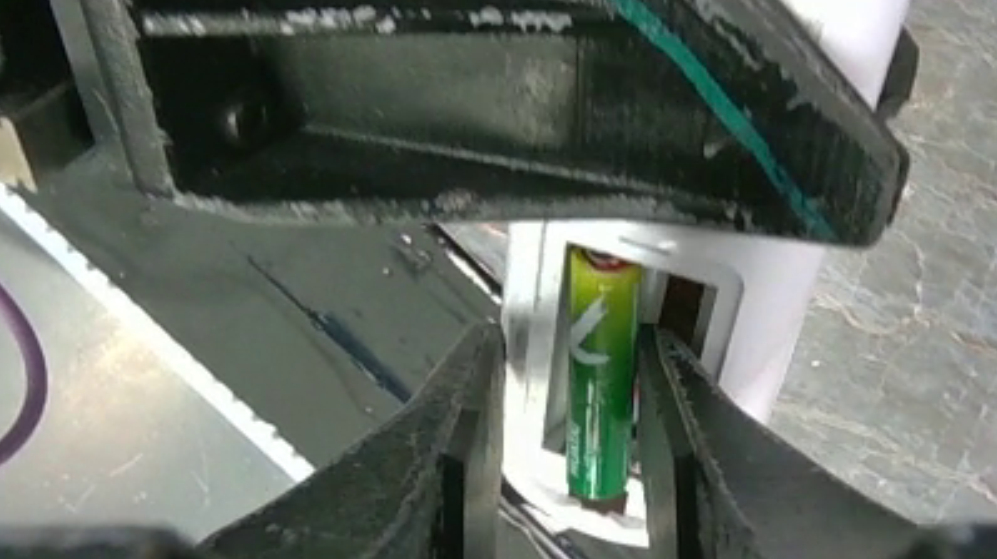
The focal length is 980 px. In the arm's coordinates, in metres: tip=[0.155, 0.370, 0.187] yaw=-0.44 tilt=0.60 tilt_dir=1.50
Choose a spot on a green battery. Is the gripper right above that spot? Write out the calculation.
Green battery: at (604, 287)
Where the gripper would land: (566, 344)
Error right in the image ≈ 0.008 m
Error up in the image ≈ 0.015 m
Image right, in the arm's axes = (cos(yaw), sin(yaw)) = (cos(-0.44), sin(-0.44)) = (0.905, -0.426)
Image up, in the arm's axes = (-sin(yaw), cos(yaw)) = (0.426, 0.905)
Move = error right * image right + error up * image up = 0.008 * (0.905, -0.426) + 0.015 * (0.426, 0.905) = (0.014, 0.010) m
Target = tip + move = (0.155, 0.370) + (0.014, 0.010) = (0.169, 0.380) m
Length of the move = sqrt(0.014^2 + 0.010^2) = 0.017 m
Lined up (within 0.02 m)? 0.017 < 0.02, so yes
